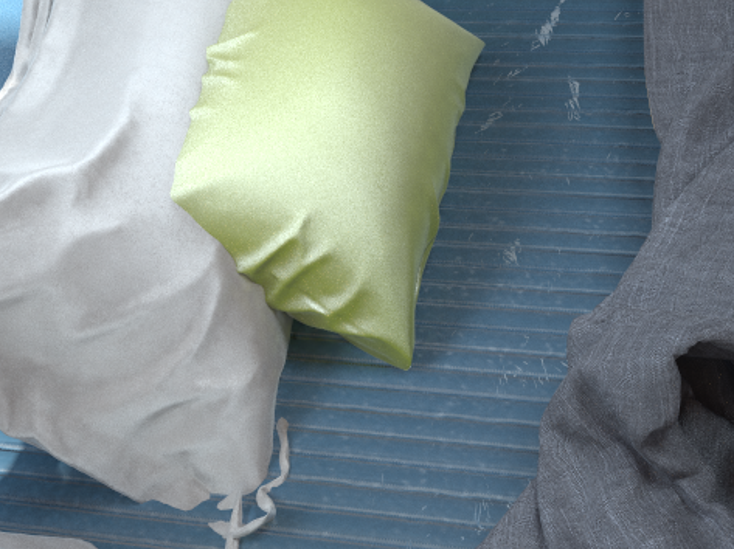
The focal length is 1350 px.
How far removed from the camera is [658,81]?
55.6 inches

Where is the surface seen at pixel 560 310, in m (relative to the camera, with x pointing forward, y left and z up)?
(1.37, -0.19, -0.03)

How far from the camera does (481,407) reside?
131 cm

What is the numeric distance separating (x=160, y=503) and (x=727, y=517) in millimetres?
511

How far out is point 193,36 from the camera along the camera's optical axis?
1.38 metres

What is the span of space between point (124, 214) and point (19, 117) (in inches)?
6.6

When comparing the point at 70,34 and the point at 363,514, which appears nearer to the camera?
the point at 363,514

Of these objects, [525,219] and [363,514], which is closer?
[363,514]

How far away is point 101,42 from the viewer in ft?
4.48

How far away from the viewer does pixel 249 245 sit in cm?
129

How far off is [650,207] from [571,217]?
83mm

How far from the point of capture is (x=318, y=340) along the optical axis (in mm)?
1385

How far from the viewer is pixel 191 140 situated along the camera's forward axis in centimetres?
130

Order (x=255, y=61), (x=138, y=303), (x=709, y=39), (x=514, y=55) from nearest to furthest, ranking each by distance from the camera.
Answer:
(x=138, y=303) < (x=255, y=61) < (x=709, y=39) < (x=514, y=55)

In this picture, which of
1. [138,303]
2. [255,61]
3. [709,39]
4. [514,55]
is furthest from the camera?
[514,55]

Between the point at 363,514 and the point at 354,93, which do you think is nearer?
the point at 363,514

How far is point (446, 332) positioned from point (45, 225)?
0.41 metres

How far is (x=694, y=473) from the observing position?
108 cm

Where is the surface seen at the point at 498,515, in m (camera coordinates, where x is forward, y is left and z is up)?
(1.23, -0.11, -0.20)

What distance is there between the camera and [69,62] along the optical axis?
137 centimetres

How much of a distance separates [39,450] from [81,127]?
0.32 m

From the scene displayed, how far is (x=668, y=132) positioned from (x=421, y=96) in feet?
0.83

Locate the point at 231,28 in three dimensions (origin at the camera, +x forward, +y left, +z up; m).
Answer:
(1.40, 0.14, 0.26)
